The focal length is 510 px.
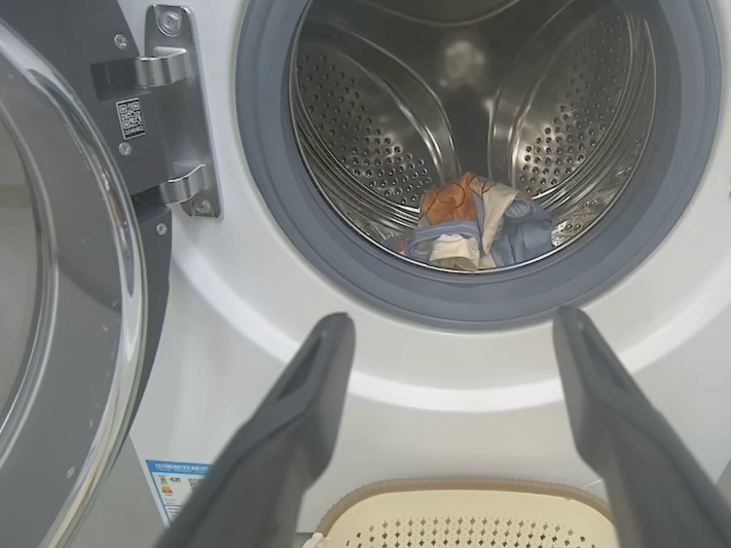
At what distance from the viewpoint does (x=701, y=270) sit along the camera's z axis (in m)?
0.349

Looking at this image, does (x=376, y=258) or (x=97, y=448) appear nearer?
(x=97, y=448)

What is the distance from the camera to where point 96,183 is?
0.198m

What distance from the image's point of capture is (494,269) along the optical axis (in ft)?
1.458

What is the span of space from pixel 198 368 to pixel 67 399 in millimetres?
198

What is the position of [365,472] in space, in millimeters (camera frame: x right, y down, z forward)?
(2, 184, 489)

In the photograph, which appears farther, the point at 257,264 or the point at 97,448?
the point at 257,264

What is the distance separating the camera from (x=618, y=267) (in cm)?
35.6

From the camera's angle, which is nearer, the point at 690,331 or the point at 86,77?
the point at 86,77

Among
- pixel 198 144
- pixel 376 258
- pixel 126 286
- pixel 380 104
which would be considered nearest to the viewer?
pixel 126 286

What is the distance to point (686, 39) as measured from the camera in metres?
0.261

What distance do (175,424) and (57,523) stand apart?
272 millimetres

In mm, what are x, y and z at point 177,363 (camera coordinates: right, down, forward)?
(-144, 70, 435)

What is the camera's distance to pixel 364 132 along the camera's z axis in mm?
603

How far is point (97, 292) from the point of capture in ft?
0.741

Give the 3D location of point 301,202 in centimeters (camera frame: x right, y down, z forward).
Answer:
(-4.2, -4.9, 35.8)

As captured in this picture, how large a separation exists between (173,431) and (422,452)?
0.218 metres

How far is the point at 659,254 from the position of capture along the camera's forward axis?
34.8 cm

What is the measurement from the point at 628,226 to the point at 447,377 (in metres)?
0.197

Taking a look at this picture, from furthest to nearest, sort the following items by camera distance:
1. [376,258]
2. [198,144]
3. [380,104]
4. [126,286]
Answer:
1. [380,104]
2. [376,258]
3. [198,144]
4. [126,286]

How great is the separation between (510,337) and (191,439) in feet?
0.969

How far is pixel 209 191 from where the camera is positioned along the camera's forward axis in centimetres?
35.7

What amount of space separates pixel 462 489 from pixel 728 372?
256 mm
